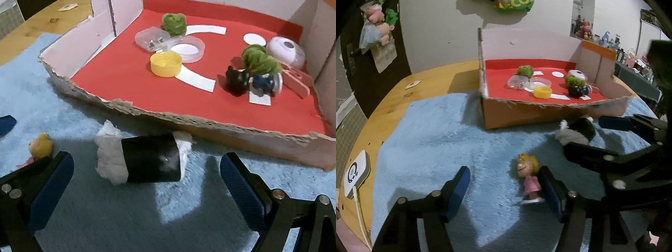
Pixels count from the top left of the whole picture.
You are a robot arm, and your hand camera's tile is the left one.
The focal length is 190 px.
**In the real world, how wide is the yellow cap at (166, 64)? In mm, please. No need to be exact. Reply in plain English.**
About 30 mm, judging by the image.

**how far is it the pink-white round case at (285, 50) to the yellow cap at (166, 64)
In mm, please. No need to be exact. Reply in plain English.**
Around 137 mm, point to point.

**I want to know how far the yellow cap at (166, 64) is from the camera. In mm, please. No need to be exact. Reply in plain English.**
Estimated at 172 mm.

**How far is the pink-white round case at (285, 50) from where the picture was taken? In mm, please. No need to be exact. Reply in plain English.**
The depth is 158 mm.

